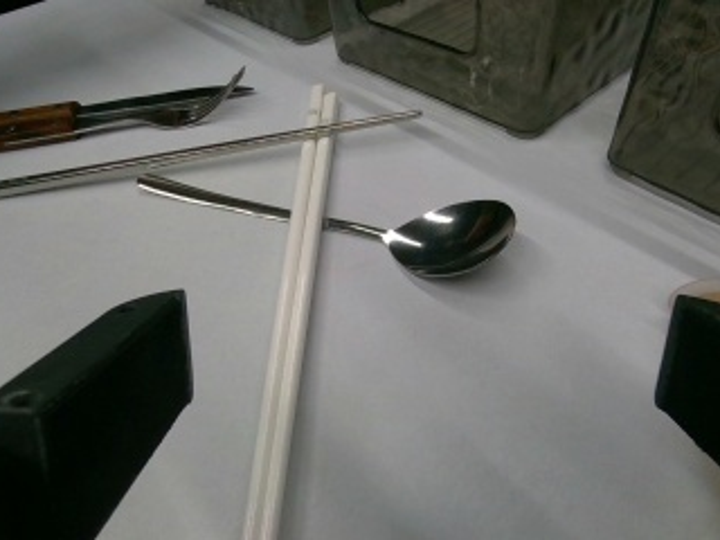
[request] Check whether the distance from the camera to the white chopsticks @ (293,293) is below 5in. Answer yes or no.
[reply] No
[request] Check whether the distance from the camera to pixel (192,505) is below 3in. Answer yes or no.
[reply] No
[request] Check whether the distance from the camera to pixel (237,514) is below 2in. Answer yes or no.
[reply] No
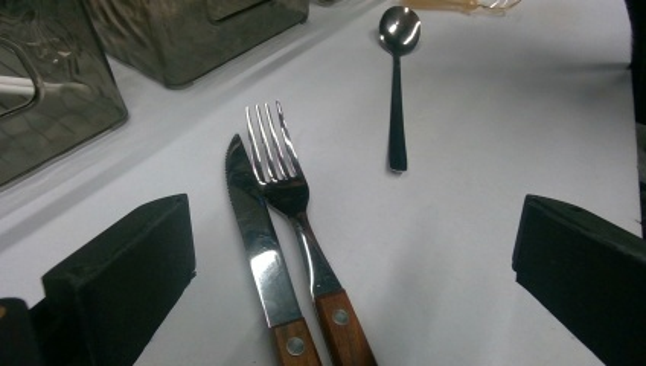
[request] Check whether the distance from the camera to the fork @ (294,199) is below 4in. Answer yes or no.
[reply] No
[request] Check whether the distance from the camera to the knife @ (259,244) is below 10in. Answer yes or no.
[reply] Yes
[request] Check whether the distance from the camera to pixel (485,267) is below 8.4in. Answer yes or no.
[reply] Yes
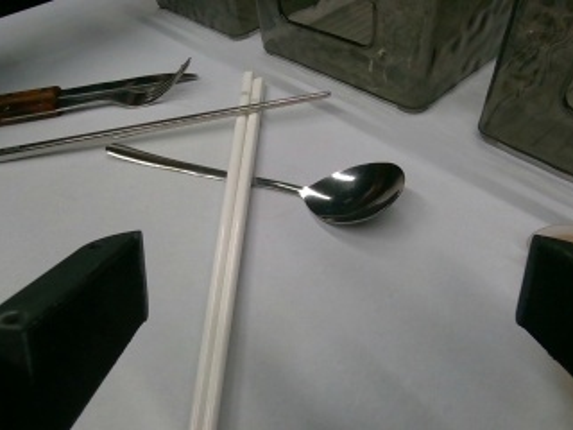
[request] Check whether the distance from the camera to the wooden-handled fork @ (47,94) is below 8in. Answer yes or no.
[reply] No
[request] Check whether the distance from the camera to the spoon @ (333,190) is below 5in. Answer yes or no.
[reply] No
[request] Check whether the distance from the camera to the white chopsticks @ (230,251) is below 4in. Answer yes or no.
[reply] No
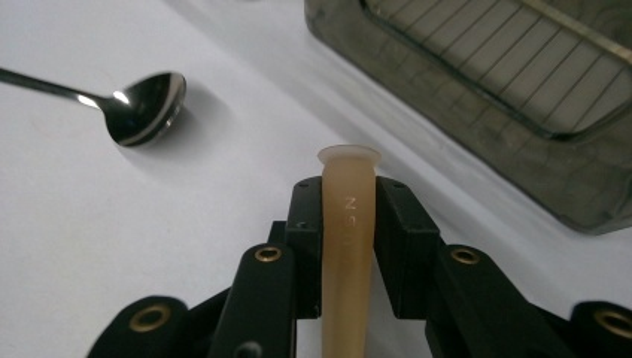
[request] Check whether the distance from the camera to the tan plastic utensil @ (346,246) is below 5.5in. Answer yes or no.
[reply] Yes
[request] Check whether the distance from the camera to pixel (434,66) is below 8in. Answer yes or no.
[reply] Yes
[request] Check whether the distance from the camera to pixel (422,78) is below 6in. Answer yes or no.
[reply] Yes
